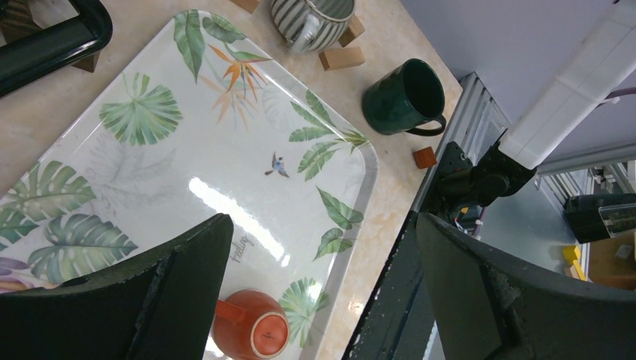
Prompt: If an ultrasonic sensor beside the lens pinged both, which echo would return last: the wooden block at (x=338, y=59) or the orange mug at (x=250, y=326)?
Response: The wooden block

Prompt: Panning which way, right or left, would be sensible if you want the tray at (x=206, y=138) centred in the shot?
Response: Left

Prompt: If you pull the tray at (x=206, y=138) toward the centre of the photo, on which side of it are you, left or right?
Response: Right

